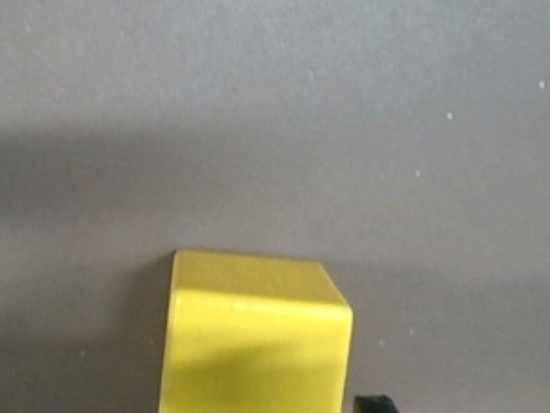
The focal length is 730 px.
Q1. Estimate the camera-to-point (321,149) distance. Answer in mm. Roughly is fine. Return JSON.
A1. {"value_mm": 235}

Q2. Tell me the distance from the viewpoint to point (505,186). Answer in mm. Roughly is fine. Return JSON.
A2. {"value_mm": 245}

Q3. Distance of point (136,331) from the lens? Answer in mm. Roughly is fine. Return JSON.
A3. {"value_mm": 239}

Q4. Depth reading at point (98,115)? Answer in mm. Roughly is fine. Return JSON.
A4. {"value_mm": 225}

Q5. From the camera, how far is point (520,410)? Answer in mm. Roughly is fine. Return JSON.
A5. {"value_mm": 261}

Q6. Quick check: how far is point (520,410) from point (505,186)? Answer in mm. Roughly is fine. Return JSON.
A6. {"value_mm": 77}

